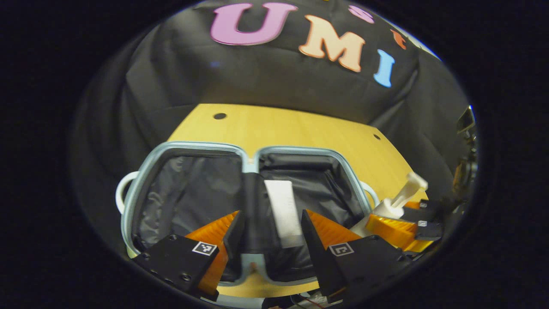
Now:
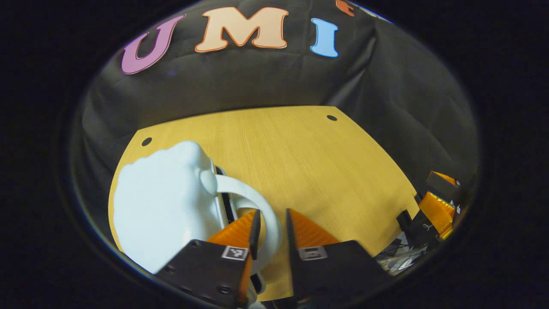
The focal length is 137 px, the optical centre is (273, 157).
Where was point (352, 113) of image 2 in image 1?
[386, 135]
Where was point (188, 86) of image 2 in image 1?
[278, 78]
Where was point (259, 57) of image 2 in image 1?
[340, 74]
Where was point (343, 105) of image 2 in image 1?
[382, 127]
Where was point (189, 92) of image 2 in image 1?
[277, 83]
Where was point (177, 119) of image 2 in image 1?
[252, 104]
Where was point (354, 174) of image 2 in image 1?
[392, 178]
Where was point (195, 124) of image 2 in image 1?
[272, 113]
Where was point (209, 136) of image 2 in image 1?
[291, 127]
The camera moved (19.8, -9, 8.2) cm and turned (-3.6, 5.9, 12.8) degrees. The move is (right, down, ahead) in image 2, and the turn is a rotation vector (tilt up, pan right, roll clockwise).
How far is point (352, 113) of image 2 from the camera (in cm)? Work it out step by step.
Same point in image 1: (386, 135)
Lens distortion: too large to triangulate
Depth ≈ 63.6 cm
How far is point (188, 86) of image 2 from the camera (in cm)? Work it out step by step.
Same point in image 1: (278, 78)
Lens distortion: too large to triangulate
Depth ≈ 36.3 cm
